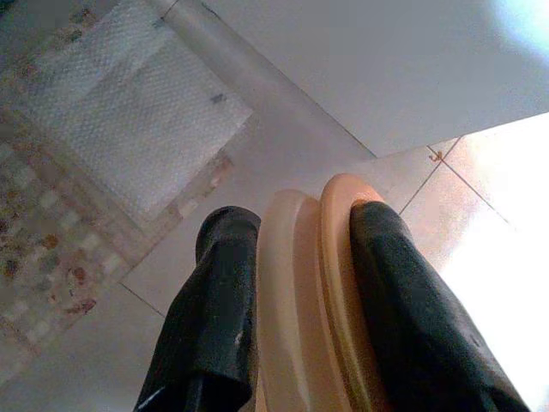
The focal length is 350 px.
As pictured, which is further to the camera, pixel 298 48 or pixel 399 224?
pixel 298 48

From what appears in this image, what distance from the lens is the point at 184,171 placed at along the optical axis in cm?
62.8

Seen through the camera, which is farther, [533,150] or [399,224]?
[533,150]

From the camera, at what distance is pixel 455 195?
0.72m

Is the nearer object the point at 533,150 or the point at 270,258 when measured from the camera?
the point at 270,258

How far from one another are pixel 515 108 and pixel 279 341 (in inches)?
15.25

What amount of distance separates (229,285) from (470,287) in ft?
2.63

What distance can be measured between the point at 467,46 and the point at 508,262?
1.943ft

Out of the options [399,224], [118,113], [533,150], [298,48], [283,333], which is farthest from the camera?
[533,150]

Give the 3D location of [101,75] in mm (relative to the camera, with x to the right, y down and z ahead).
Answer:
(-309, -234, 606)

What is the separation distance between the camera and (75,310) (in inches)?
24.54

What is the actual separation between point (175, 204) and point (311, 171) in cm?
26.2

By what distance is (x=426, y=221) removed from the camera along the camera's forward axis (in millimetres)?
714

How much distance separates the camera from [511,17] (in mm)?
269

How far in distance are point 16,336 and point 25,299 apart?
2.64 inches

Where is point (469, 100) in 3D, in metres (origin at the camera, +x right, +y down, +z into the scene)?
(0.210, -0.117, 0.376)

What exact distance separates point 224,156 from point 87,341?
1.371 feet

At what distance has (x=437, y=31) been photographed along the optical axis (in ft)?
1.08

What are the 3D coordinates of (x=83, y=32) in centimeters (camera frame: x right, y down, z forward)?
(-33.8, -30.8, 60.1)

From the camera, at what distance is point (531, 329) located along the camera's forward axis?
75.2 cm

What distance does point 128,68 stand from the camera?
61.1 cm

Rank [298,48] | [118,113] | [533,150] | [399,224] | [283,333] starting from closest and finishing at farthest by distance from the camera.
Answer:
[283,333] < [399,224] < [298,48] < [118,113] < [533,150]

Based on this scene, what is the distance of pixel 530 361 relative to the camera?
0.75m
